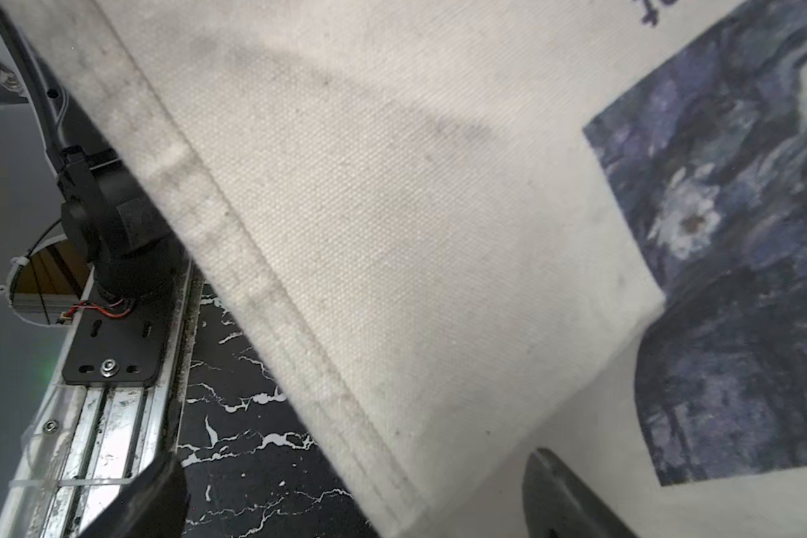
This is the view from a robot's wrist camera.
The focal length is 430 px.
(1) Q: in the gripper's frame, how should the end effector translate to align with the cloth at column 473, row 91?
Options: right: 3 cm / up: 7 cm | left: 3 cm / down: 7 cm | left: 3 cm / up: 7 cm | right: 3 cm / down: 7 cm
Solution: right: 3 cm / up: 7 cm
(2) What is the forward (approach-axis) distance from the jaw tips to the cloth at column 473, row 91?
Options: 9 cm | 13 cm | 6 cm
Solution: 6 cm
